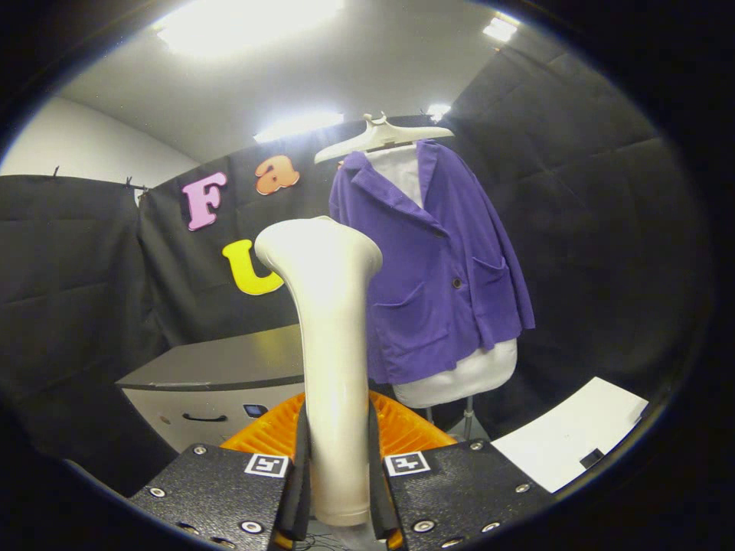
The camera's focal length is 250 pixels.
Q: How far apart, point to point, are the purple jacket seen at (x=443, y=268) and point (x=139, y=210) in centimetres? Round it.
A: 152 centimetres.
Q: Tell me how far into the scene the cream garment steamer seen at (x=328, y=337) sits, measured from the camera. (Unit: centimetres) Round it.
A: 12 centimetres.
Q: Which of the two, point (x=155, y=171) or the purple jacket seen at (x=443, y=268), is further from the camera?
A: Point (x=155, y=171).
